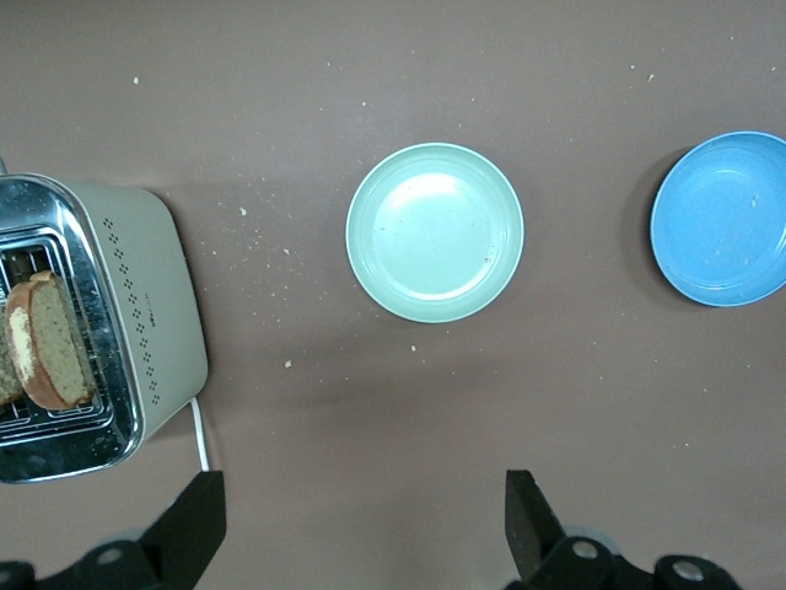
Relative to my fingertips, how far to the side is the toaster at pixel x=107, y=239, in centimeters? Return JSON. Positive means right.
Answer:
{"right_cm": -22.6}
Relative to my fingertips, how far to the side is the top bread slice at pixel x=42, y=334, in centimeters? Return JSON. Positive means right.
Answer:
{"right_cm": -24.4}
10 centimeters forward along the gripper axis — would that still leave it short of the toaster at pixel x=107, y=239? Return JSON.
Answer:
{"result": true}
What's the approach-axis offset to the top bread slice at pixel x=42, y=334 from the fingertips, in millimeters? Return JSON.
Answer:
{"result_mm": 176}
